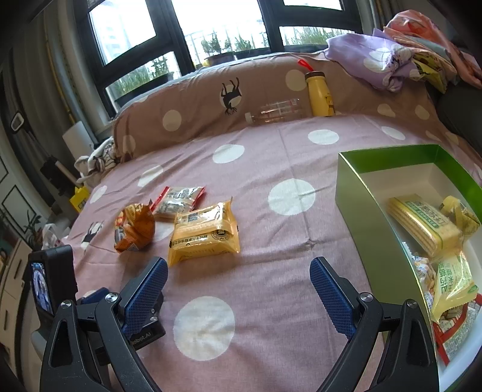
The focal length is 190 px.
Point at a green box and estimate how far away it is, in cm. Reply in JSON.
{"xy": [361, 193], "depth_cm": 14.2}
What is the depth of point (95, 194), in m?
0.432
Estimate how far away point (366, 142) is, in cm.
29.5
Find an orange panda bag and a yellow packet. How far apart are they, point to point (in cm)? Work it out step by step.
Orange panda bag: at (135, 229), depth ~ 23.5 cm
Yellow packet: at (205, 235), depth ~ 20.5 cm
Gap in the image plane ~ 10.9 cm
Depth gap = 23.5 - 20.5 = 3.0 cm
Straight-line distance = sqrt(gap in the image plane**2 + depth gap**2) = sqrt(10.9**2 + 3.0**2) = 11.3 cm
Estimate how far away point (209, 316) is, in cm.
16.1
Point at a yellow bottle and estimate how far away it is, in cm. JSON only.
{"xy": [320, 96], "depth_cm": 41.0}
